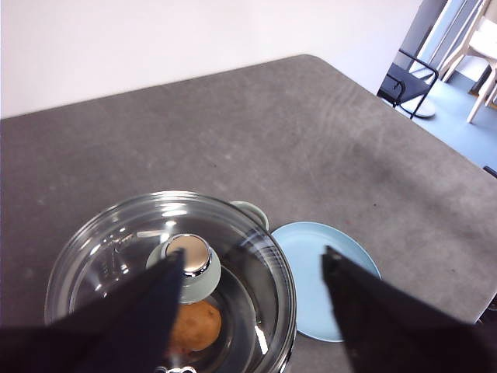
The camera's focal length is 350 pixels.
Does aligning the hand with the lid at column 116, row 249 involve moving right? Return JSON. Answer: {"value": false}
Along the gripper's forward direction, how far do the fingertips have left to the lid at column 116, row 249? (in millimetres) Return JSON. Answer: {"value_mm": 231}
